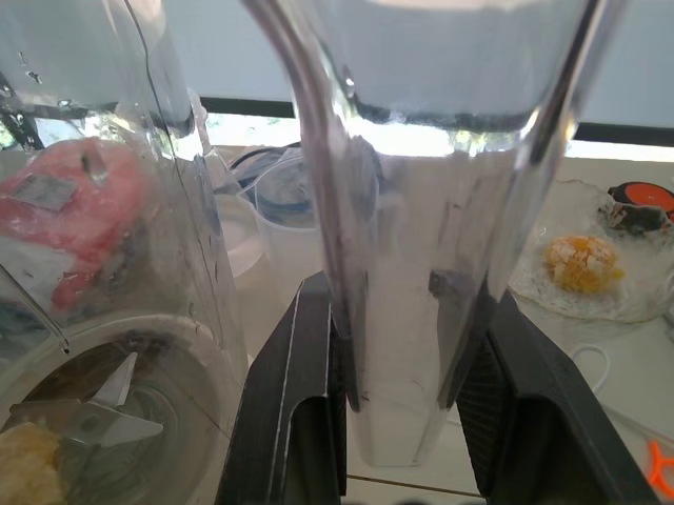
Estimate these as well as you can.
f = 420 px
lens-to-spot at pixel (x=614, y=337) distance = 13.3 in
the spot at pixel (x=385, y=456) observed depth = 3.8 in
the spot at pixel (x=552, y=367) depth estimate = 2.5 in
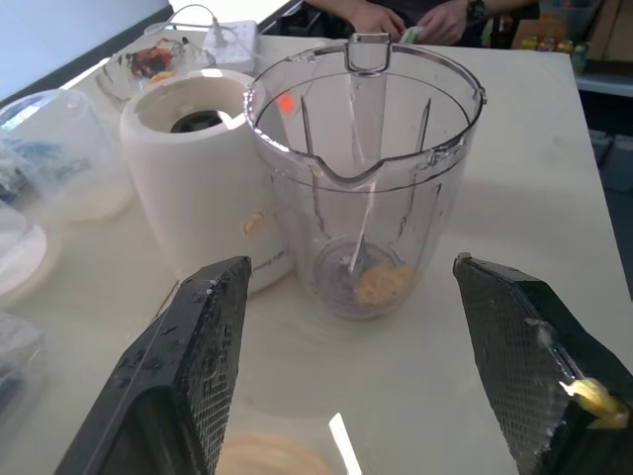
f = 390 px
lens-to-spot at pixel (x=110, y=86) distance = 23.1 in
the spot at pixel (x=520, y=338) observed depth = 2.7 in
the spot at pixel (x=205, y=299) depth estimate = 2.8 in
